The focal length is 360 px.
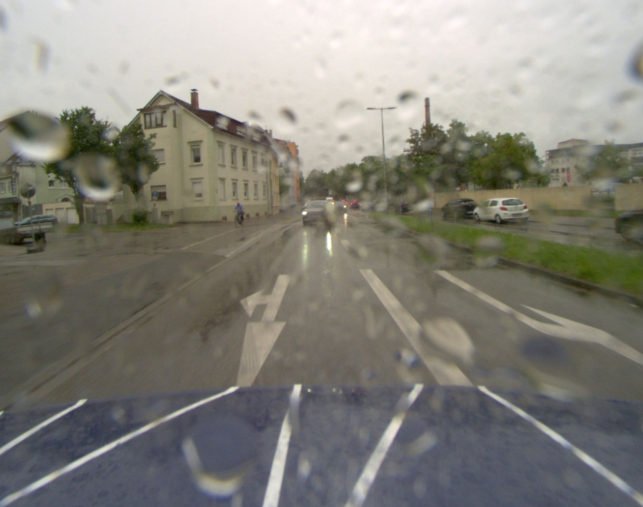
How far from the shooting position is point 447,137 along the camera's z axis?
2042 inches

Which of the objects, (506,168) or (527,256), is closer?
(527,256)

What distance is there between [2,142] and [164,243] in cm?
6145

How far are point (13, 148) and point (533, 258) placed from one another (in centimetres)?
7457

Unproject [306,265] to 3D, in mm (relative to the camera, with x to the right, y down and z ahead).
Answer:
(-421, 280, 9448)

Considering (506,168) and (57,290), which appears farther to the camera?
(506,168)

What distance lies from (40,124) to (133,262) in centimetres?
6786

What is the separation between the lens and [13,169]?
47686 mm

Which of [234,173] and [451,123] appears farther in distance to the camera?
[451,123]

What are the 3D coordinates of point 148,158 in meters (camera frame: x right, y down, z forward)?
(-13.44, -7.29, 26.13)

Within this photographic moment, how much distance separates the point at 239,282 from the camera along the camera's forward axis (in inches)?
300

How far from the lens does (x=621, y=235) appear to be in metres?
13.3

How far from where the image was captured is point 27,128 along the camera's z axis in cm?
5581

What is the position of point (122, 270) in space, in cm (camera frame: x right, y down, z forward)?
(-527, 44, 924)

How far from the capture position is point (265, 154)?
143 ft

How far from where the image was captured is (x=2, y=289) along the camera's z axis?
296 inches

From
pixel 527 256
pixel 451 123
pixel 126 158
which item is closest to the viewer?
pixel 527 256

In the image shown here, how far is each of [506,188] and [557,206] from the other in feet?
32.8

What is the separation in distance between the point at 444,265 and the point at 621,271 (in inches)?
127

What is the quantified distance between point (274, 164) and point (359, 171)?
1238 inches

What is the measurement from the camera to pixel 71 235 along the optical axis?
2470 cm

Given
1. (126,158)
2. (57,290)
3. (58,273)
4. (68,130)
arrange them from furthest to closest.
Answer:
(68,130), (126,158), (58,273), (57,290)

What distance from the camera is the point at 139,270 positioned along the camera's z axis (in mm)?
9298
